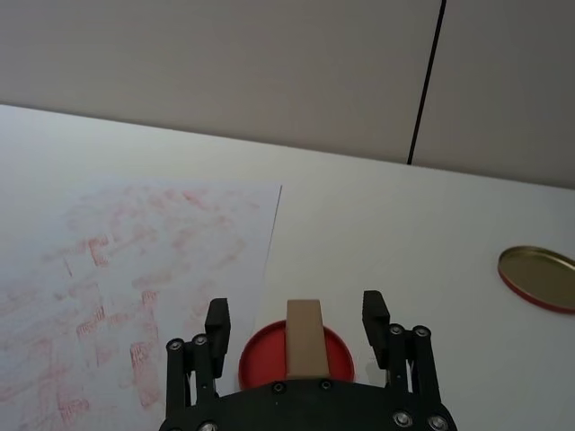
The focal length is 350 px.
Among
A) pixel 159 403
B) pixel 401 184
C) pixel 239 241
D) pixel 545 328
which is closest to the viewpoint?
pixel 159 403

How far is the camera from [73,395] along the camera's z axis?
0.185 m

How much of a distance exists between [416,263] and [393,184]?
11.7 cm

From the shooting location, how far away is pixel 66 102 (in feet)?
1.683

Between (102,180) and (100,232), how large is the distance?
0.090 m

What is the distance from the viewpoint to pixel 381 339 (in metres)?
0.149

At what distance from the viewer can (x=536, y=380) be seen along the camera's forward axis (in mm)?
199

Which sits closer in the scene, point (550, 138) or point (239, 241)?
point (239, 241)

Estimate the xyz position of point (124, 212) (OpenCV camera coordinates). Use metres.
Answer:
(-0.149, -0.003, 0.317)

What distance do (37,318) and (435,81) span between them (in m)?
0.399

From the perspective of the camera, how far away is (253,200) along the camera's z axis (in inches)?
13.31

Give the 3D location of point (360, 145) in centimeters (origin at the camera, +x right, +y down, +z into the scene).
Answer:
(8.5, -8.4, 42.2)

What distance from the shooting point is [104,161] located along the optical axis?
393 millimetres

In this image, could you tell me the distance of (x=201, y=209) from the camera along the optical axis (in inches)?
12.75

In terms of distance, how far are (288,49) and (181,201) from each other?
203 millimetres

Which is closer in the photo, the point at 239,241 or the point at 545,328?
the point at 545,328

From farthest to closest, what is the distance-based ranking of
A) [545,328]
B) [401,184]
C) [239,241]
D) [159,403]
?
1. [401,184]
2. [239,241]
3. [545,328]
4. [159,403]

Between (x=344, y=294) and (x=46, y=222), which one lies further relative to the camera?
(x=46, y=222)

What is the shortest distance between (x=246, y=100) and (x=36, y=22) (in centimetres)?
29.8

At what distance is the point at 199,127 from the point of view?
471 millimetres

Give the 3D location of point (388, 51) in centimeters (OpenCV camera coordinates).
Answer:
(10.1, -16.8, 35.9)

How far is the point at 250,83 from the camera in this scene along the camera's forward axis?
418 mm

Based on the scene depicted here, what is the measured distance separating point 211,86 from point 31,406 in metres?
0.363
